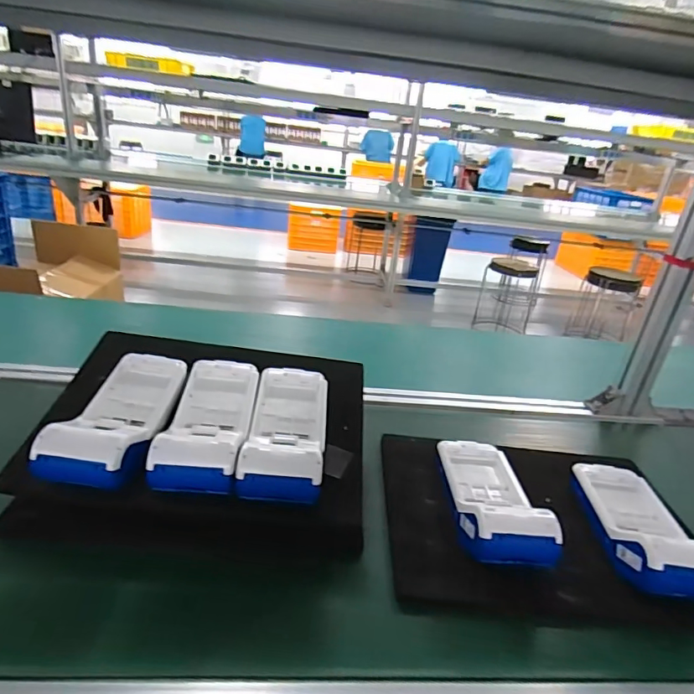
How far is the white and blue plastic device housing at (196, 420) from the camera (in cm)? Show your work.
Edge pixels: (222, 360), (183, 492)
Real size ~ 14.7 cm
Apparent size = sqrt((222 - 183)**2 + (492 - 360)**2) = 138 px
Focal length ~ 480 px
Distance from the camera = focal length * real size / apparent size = 480 * 14.7 / 138 = 51.1 cm
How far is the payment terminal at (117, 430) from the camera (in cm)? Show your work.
Edge pixels: (49, 481), (184, 362)
Real size ~ 18.9 cm
Apparent size = sqrt((184 - 49)**2 + (481 - 362)**2) = 180 px
Distance from the camera = focal length * real size / apparent size = 480 * 18.9 / 180 = 50.4 cm
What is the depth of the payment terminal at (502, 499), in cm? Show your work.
Edge pixels: (440, 442), (554, 565)
Real size ~ 18.4 cm
Apparent size = sqrt((554 - 440)**2 + (565 - 442)**2) = 168 px
Distance from the camera = focal length * real size / apparent size = 480 * 18.4 / 168 = 52.6 cm
